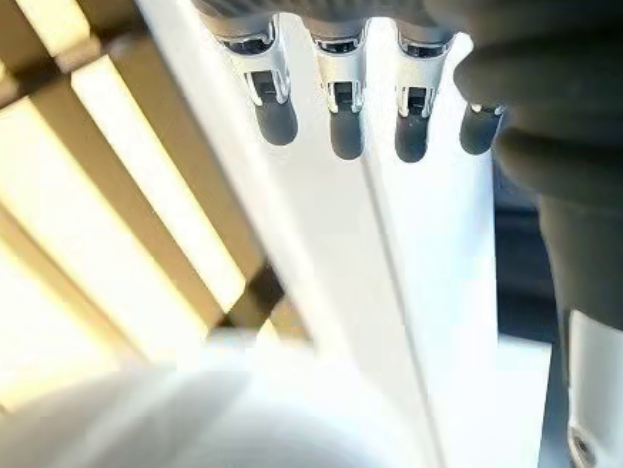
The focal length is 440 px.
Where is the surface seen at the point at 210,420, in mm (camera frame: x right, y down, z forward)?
(-30, 57, 142)

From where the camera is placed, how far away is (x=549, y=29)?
52 millimetres

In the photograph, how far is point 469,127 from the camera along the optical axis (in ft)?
0.57

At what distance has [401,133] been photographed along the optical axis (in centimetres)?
18.7

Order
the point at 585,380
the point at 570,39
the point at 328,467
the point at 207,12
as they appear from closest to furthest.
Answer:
the point at 570,39
the point at 585,380
the point at 207,12
the point at 328,467

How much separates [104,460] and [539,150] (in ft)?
0.43

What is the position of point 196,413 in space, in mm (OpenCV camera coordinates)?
(-35, 55, 141)

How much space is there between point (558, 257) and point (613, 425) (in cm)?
3.1

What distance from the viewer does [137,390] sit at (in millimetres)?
140

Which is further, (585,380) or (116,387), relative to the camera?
(116,387)

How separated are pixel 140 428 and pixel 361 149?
0.443 feet

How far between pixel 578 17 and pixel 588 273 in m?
0.04

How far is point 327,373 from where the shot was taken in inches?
6.61

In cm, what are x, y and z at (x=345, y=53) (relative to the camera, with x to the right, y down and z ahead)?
(1.2, -6.1, 15.1)

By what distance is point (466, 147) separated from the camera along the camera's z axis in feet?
0.60

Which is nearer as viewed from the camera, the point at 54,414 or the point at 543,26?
the point at 543,26

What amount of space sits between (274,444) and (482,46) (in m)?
0.13

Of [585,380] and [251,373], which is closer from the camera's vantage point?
[585,380]

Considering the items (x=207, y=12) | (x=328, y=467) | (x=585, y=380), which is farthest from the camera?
(x=328, y=467)

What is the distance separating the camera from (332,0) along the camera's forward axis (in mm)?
86

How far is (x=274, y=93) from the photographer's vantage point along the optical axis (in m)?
0.16

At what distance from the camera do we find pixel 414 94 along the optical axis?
169mm

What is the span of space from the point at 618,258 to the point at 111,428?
0.434 feet
